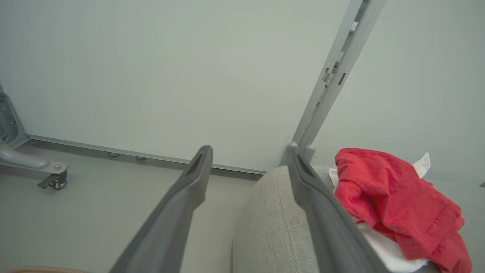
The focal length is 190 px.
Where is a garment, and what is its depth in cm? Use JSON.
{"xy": [383, 193], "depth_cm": 22.2}
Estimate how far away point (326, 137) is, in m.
0.655
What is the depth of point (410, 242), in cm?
20.9
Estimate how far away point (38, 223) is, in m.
0.480
